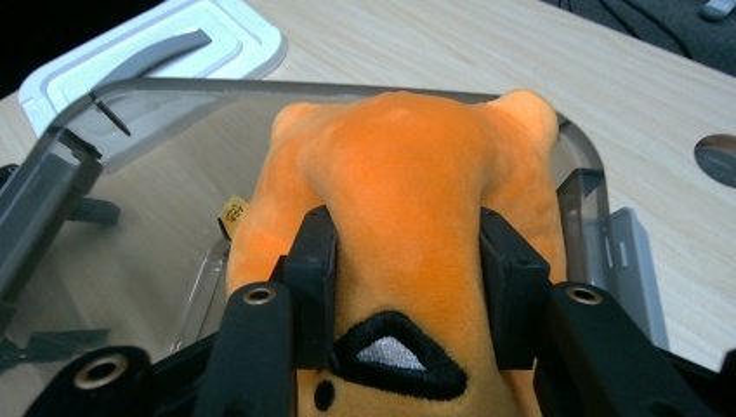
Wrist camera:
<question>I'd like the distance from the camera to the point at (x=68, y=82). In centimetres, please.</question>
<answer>38.2</answer>
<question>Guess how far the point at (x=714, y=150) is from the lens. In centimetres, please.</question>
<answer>28.6</answer>
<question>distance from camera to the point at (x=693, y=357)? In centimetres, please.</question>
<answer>21.8</answer>
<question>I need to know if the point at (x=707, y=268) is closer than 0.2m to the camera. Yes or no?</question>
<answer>no</answer>
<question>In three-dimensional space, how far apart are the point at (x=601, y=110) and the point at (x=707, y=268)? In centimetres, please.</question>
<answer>13.9</answer>
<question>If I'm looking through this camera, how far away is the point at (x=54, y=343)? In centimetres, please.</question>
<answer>22.7</answer>
